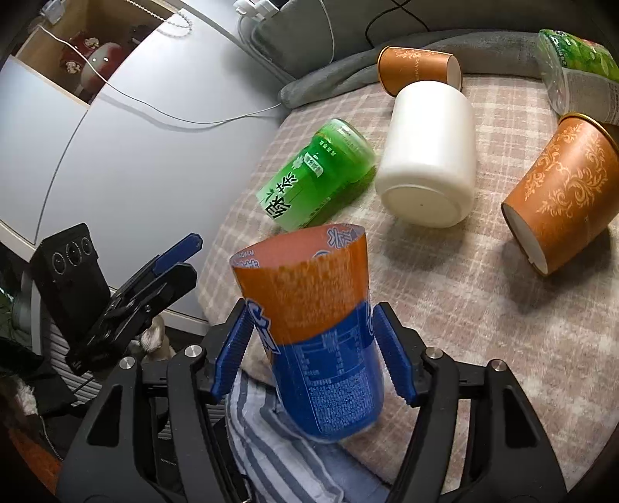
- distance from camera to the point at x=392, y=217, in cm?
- Close to 19.6 cm.
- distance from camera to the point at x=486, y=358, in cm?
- Close to 10.1 cm.
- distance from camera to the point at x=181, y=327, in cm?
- Close to 50.2 cm.
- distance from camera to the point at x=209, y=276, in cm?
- Close to 38.4 cm.
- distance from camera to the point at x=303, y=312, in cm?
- Close to 8.0 cm.
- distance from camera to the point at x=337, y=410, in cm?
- Close to 8.7 cm.
